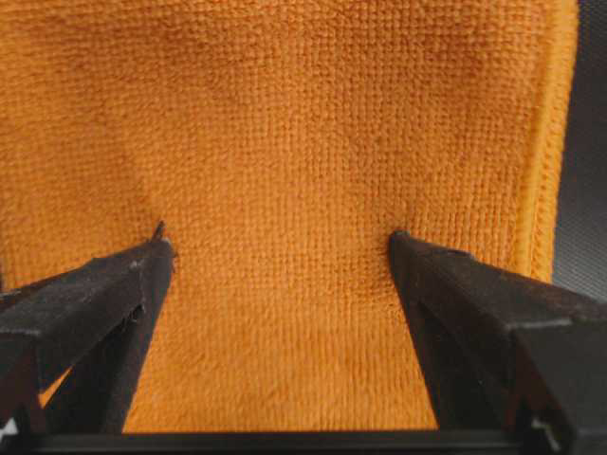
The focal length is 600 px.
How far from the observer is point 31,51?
6.28 inches

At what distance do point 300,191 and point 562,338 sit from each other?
86mm

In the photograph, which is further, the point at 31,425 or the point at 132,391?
the point at 132,391

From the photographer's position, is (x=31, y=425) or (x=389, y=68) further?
(x=389, y=68)

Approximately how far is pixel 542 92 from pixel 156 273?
0.349 feet

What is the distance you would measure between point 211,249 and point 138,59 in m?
0.055

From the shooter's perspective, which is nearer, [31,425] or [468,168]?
[31,425]

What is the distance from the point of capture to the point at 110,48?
0.159 meters

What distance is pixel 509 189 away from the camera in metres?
0.158

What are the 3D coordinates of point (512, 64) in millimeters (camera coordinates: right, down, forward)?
(55, -40, 150)

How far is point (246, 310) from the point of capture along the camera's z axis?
0.572 feet

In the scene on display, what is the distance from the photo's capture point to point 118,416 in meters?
0.126

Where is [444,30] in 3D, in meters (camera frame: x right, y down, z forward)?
(0.038, -0.048, 0.149)

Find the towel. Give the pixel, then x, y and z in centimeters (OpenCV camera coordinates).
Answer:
(285, 114), at (-0.2, -2.9, 16.0)

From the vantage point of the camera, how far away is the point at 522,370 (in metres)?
0.094

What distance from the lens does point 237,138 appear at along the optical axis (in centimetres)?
16.2

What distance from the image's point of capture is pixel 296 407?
18.0 centimetres
